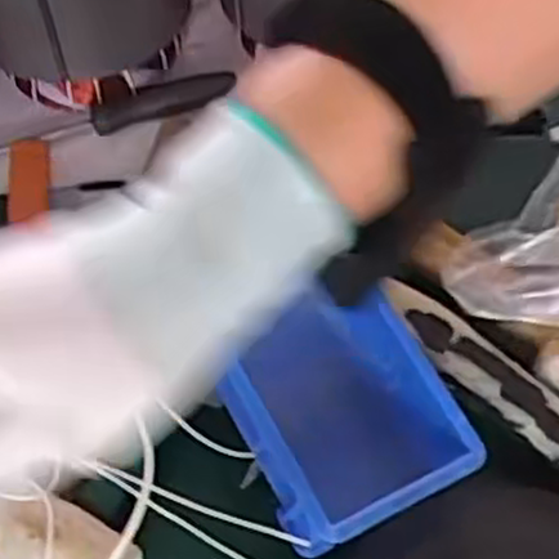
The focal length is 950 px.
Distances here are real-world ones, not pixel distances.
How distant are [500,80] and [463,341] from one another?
241 millimetres

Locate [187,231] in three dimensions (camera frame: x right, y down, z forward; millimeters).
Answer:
(-26, -13, 268)

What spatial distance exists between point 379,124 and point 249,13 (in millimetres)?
415

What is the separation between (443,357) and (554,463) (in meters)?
0.08

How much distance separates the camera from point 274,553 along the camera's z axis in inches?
18.95

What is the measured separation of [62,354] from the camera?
9.88 inches

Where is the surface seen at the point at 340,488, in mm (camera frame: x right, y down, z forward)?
(32, 111, 503)

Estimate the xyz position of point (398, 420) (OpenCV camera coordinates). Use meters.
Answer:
(0.062, 0.074, 0.501)

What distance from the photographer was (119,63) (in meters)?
0.67

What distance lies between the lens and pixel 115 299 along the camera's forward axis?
0.26 meters

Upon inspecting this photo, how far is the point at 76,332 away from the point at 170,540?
0.27 meters

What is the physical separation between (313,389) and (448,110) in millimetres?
254

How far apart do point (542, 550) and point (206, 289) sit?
29.3cm

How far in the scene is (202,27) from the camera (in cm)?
74.1

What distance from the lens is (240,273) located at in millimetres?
270

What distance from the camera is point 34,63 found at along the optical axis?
0.66 metres

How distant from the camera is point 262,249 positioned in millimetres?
271

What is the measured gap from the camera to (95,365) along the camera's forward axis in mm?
254
